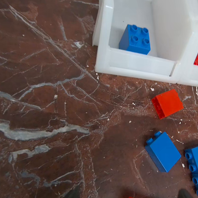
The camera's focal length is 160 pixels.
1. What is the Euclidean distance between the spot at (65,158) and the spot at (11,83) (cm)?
9.9 cm
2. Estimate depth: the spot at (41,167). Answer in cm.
17.4 cm
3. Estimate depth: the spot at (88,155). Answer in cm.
18.6 cm
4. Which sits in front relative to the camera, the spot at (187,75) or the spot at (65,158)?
the spot at (65,158)
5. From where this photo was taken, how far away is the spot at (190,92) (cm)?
25.0 cm
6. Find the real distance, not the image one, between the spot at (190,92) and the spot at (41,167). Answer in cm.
24.3 cm
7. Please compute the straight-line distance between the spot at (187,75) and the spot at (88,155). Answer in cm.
16.9 cm
